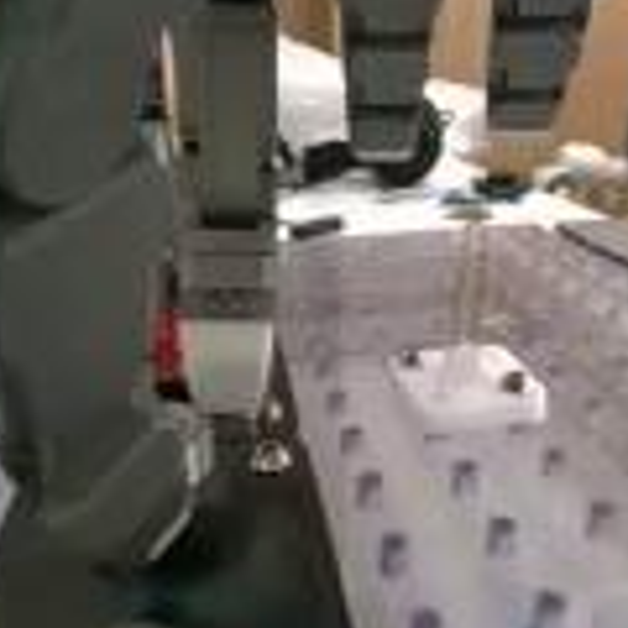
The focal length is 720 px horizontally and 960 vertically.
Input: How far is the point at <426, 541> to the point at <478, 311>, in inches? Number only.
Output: 5.8
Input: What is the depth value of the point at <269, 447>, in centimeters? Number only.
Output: 17.5
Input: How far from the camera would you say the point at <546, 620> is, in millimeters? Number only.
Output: 129
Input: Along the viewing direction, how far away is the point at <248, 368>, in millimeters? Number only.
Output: 182
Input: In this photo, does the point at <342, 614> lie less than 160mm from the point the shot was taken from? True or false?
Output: true
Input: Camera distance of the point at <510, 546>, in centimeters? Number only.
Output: 15.0
